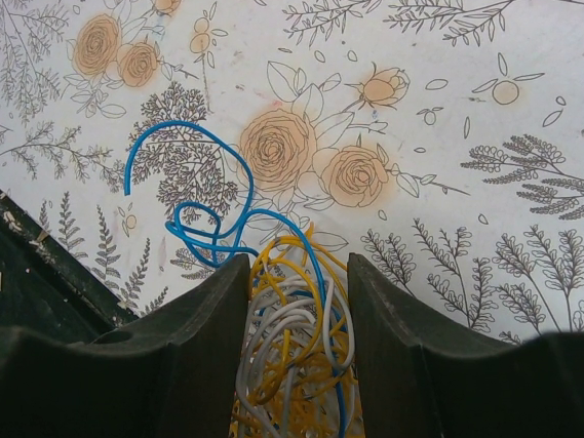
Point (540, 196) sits 0.14 m from the camera.
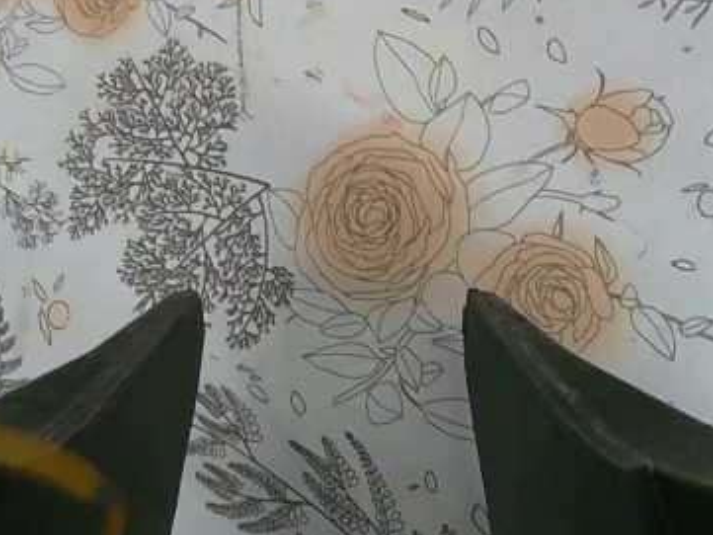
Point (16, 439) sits 0.08 m from the camera.
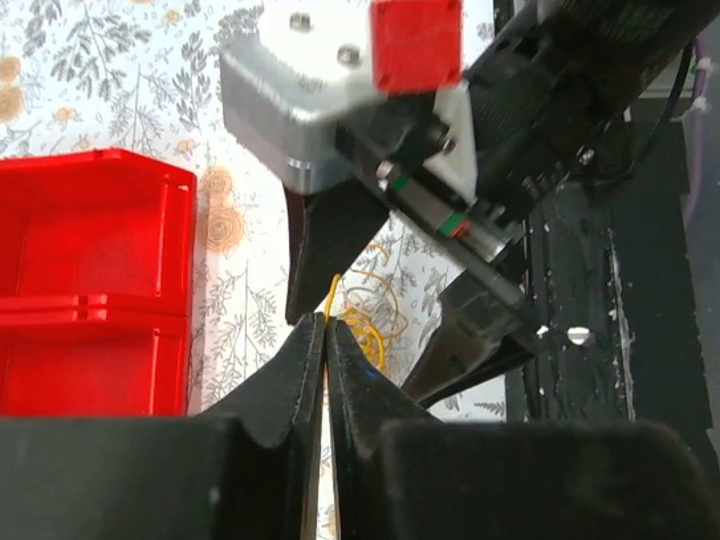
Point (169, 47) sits 0.49 m from the camera.
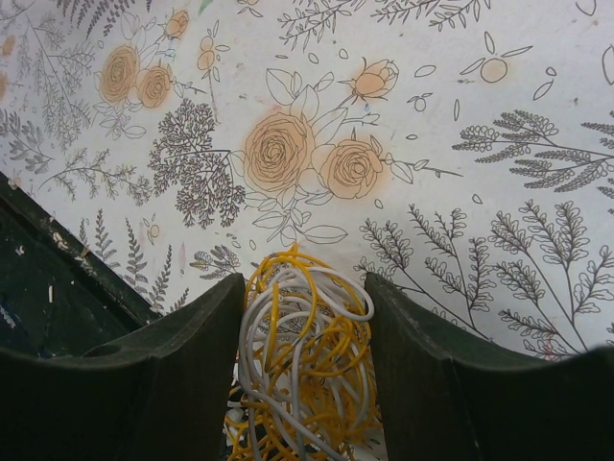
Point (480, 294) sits 0.14 m from the camera.
